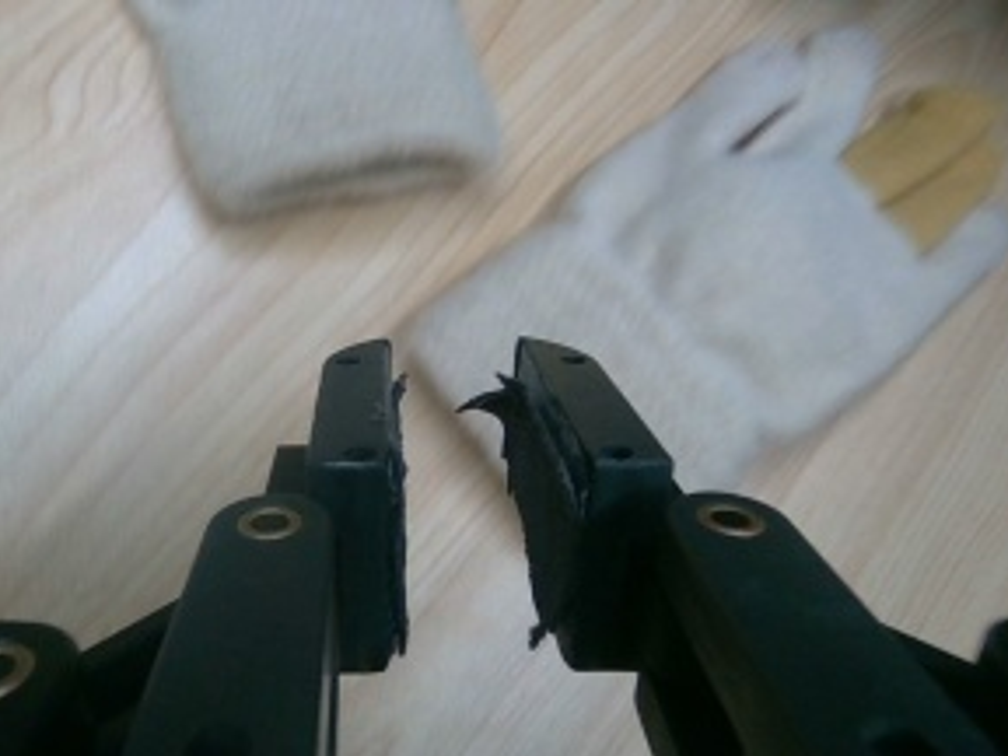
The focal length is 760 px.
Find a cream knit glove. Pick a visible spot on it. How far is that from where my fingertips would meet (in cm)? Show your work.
Where the fingertips would meet: at (436, 387), depth ≈ 10.8 cm
Cream knit glove: at (327, 96), depth ≈ 17.5 cm
Forward = object depth − fingertip depth = 17.5 − 10.8 = 6.7 cm
Right of the fingertips ≈ -2.2 cm
Down from the fingertips ≈ -7.0 cm
Straight-line distance = √(forward² + right² + down²) = √(6.7² + (-2.2)² + (-7.0)²) = 9.9 cm
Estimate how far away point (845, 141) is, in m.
0.22
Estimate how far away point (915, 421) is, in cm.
21.0
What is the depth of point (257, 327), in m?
0.17
